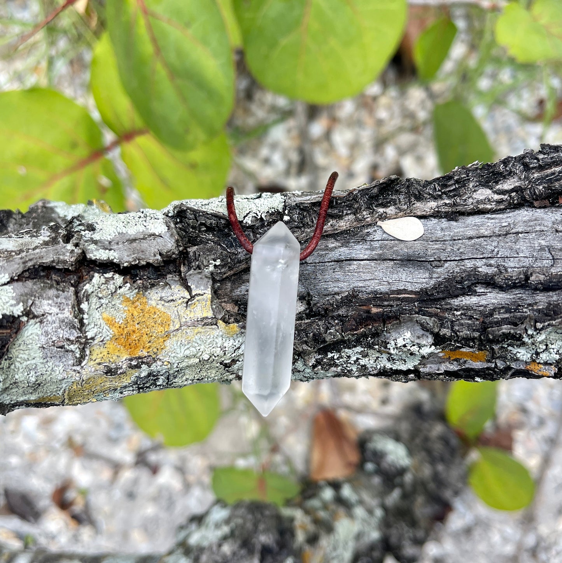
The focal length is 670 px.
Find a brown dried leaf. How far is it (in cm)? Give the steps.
Position in the image: (333, 448)
Edge pixels: (331, 410), (334, 479)
Size in pixels = √((334 - 331)² + (479 - 410)²) = 69 px
True size ≈ 3.1 cm
Distance = focal length · true size / size in pixels = 670 · 3.1 / 69 = 30.1 cm
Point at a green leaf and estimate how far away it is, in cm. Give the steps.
Position in the image: (148, 151)
Edge pixels: (91, 72), (204, 197)
Size in pixels = √((204 - 91)² + (197 - 72)²) = 169 px
True size ≈ 5.8 cm
Distance = focal length · true size / size in pixels = 670 · 5.8 / 169 = 23.0 cm
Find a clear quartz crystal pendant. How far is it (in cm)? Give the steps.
Position in the image: (272, 304)
Edge pixels: (261, 414), (333, 172)
Size in pixels = √((333 - 261)² + (414 - 172)²) = 252 px
True size ≈ 5.3 cm
Distance = focal length · true size / size in pixels = 670 · 5.3 / 252 = 14.1 cm
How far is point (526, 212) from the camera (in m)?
0.14
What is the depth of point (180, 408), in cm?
27.2
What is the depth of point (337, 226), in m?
0.15
